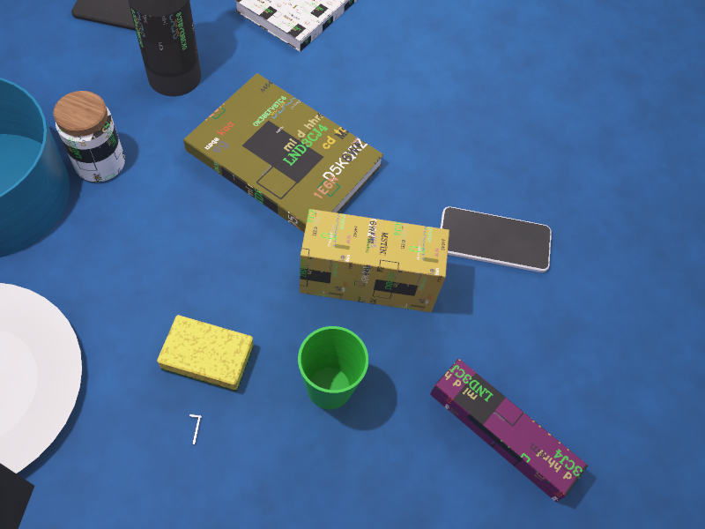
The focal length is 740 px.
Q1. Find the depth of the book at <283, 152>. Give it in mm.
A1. That's 996 millimetres.

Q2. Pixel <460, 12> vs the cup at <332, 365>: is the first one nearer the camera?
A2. No

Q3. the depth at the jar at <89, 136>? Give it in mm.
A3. About 899 millimetres from the camera.

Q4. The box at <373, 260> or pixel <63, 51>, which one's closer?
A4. The box at <373, 260> is in front.

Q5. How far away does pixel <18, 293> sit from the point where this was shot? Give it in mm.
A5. Close to 881 millimetres.

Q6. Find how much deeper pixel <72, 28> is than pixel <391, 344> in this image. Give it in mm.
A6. Approximately 198 millimetres.

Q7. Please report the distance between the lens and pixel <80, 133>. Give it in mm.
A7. Looks like 889 millimetres.

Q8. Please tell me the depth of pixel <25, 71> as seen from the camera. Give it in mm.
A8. Depth: 1059 millimetres.

